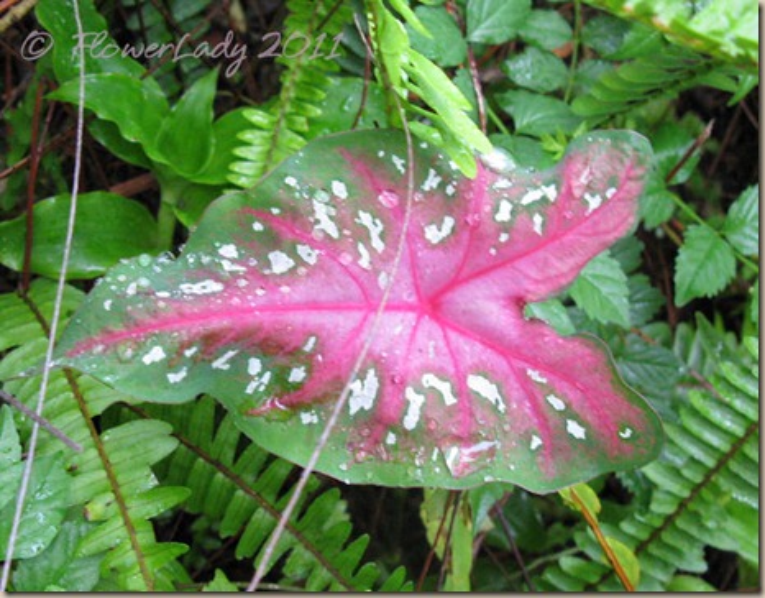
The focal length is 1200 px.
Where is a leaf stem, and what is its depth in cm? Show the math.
Location: (603, 541)
Edge pixels: (570, 488), (631, 590)
Apparent span = √((631 − 570)² + (590 − 488)²) = 119 px
Real span ≈ 4.5 cm
Depth = focal length × real span / apparent span = 1200 × 4.5 / 119 = 45.4 cm
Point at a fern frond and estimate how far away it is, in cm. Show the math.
Location: (690, 490)
Edge pixels: (618, 588), (755, 349)
Apparent span = √((755 − 618)² + (588 − 349)²) = 275 px
Real span ≈ 10.9 cm
Depth = focal length × real span / apparent span = 1200 × 10.9 / 275 = 47.6 cm
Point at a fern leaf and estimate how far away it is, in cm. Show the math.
Location: (261, 503)
Edge pixels: (146, 408), (399, 588)
Apparent span = √((399 − 146)² + (588 − 408)²) = 310 px
Real span ≈ 11.7 cm
Depth = focal length × real span / apparent span = 1200 × 11.7 / 310 = 45.3 cm
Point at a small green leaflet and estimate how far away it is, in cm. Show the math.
Location: (703, 265)
Edge pixels: (682, 306), (714, 230)
Apparent span = √((714 − 682)² + (306 − 230)²) = 82 px
Real span ≈ 3.3 cm
Depth = focal length × real span / apparent span = 1200 × 3.3 / 82 = 48.3 cm
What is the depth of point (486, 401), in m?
0.391
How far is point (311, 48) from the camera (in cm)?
45.1
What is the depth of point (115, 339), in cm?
37.0
